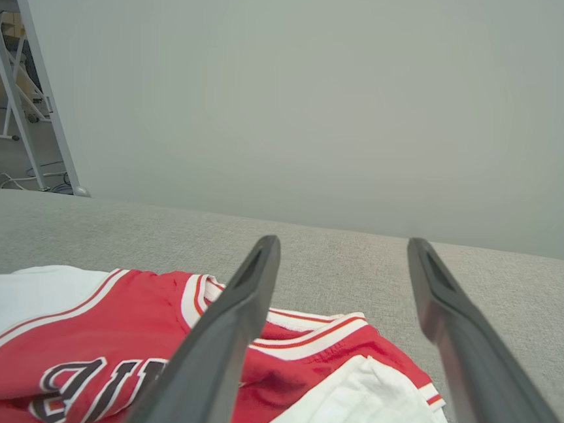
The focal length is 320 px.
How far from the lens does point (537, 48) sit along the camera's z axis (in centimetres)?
43.9

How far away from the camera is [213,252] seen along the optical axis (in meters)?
0.378

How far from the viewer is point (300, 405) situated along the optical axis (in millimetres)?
179

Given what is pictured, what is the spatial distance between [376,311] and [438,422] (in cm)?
11.0

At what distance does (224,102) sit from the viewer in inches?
25.16

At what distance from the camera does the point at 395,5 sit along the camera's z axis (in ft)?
1.573

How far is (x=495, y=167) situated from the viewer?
53.5 cm

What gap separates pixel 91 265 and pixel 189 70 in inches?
16.66

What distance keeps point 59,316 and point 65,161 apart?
0.686 meters

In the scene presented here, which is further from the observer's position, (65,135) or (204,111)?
(65,135)

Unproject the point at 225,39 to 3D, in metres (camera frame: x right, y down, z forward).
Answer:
(-0.098, -0.303, 0.585)

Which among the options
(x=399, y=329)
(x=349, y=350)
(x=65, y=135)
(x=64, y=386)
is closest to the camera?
(x=64, y=386)

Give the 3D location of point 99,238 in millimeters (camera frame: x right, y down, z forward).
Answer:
(-212, 32, 407)

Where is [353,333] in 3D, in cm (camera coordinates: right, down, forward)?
(5.6, 9.7, 24.8)

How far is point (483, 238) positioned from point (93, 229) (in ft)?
2.185

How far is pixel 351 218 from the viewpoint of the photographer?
0.671m

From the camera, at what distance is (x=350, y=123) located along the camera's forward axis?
0.582 m

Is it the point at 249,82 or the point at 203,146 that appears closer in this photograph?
the point at 249,82

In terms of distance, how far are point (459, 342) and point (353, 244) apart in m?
0.351

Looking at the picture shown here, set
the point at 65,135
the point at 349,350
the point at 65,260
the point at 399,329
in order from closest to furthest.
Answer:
the point at 349,350
the point at 399,329
the point at 65,260
the point at 65,135

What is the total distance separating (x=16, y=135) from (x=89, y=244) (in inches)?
90.93

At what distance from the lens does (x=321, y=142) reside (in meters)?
0.616

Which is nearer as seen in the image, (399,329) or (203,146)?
(399,329)
